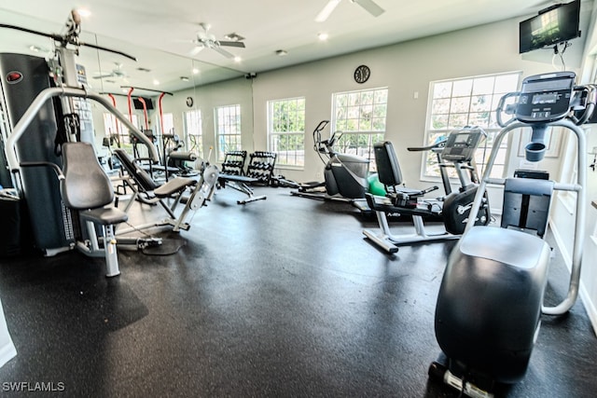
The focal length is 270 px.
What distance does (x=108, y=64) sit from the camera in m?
5.65

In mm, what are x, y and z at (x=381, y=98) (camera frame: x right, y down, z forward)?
(1745, -2106, 5570)

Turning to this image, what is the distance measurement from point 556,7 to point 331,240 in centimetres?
382

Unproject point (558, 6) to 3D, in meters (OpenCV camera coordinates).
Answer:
(3.03, -2.24, 3.11)

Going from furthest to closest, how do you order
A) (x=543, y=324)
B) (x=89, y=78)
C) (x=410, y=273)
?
(x=89, y=78) > (x=410, y=273) > (x=543, y=324)

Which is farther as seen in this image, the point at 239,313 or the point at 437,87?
the point at 437,87

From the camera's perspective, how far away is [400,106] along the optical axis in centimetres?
527

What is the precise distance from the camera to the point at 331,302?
2023 millimetres

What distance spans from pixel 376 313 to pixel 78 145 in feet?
9.36

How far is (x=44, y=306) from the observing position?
76.5 inches

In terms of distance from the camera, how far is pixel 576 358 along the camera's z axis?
1.49m

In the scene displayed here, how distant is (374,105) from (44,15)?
5730mm

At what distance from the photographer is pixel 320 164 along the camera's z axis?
22.0 ft

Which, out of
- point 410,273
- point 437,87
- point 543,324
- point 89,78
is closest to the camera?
point 543,324

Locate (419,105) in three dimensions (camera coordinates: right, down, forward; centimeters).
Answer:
(229, -177, 506)

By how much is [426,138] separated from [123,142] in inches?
262

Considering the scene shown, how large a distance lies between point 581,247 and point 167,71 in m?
8.04

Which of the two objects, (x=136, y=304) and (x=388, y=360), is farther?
(x=136, y=304)

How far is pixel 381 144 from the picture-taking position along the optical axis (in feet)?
9.89

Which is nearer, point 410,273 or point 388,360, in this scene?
point 388,360

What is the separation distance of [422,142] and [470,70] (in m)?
1.35

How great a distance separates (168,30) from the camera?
4.52 m

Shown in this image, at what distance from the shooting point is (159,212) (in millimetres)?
4477
